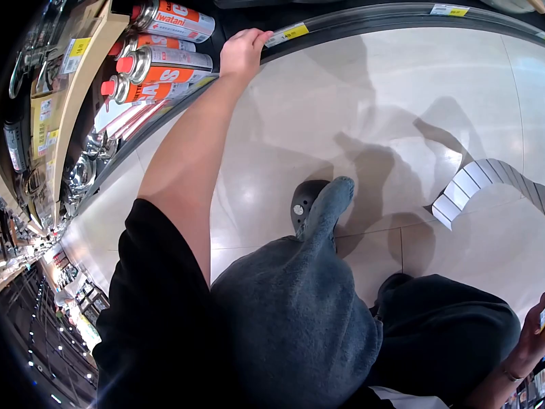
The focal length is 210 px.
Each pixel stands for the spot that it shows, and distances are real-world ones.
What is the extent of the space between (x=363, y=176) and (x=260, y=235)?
0.319 metres

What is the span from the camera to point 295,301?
13.0cm

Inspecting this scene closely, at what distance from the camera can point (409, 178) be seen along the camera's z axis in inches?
15.01

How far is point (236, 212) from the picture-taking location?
591 mm

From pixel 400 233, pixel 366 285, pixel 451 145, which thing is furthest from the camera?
pixel 366 285

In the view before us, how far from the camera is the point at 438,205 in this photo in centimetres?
37.4

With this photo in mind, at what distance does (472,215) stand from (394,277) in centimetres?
28.1

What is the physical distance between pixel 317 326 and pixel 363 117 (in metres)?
0.394

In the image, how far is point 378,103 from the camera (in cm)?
34.7

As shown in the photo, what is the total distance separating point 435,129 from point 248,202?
1.608ft

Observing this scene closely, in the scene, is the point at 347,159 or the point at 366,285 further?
the point at 366,285

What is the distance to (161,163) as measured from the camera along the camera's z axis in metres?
0.173

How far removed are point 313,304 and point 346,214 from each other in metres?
0.369

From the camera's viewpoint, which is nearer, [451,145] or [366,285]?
[451,145]

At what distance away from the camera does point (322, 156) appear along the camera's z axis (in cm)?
43.9

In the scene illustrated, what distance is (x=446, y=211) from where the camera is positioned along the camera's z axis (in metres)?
0.368

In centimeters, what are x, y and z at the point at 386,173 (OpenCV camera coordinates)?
(24.3, -6.7, 39.8)

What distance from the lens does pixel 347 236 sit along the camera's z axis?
0.492 meters

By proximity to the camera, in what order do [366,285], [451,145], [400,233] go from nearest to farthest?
[451,145], [400,233], [366,285]

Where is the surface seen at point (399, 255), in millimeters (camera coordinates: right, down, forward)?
(326, 136, 463)

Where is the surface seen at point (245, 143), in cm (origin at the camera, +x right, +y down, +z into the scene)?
(-7.0, -14.9, 49.7)

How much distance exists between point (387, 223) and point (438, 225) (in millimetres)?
140
